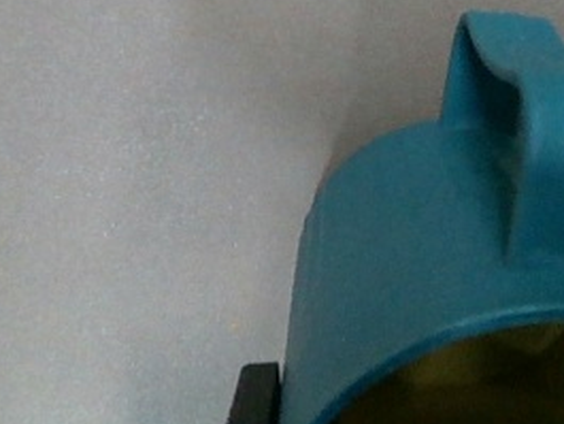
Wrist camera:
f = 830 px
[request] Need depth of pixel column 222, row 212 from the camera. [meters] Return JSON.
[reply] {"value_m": 0.212}
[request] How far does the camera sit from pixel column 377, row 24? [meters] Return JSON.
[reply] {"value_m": 0.190}
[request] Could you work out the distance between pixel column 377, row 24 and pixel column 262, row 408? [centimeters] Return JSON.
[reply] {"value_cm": 9.2}
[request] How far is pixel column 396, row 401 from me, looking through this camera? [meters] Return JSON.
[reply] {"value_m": 0.200}
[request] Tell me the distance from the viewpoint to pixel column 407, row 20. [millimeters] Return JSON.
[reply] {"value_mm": 189}
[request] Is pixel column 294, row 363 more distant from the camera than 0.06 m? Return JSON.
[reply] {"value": true}
